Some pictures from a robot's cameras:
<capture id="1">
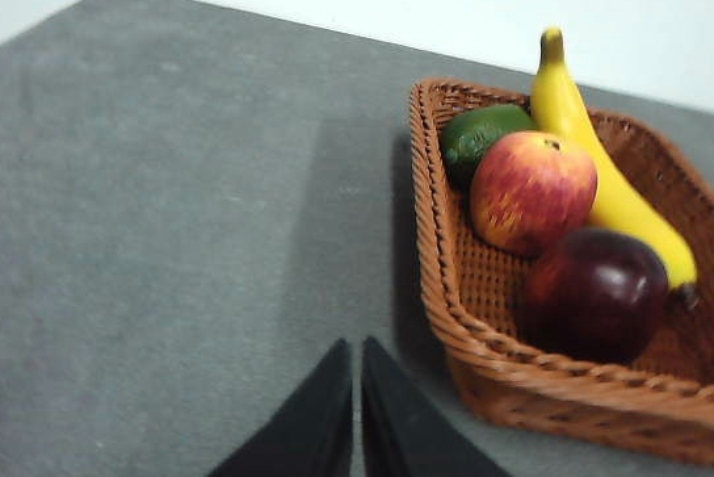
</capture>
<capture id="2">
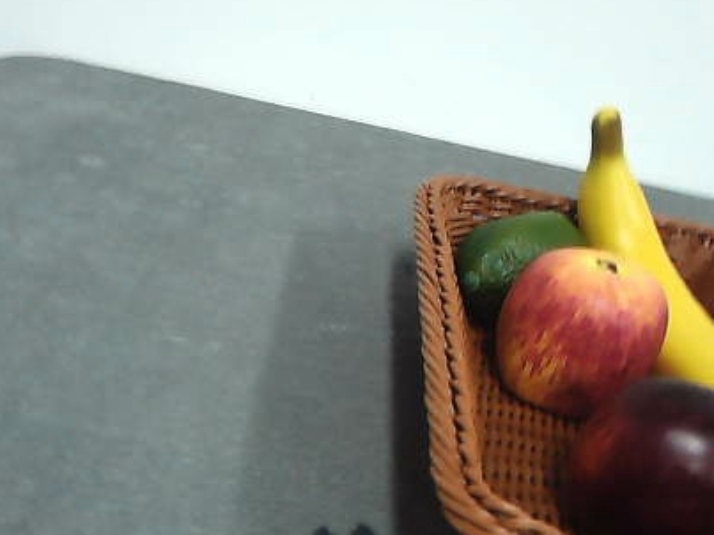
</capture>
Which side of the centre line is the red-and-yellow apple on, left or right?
Right
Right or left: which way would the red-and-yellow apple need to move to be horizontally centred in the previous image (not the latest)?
Left
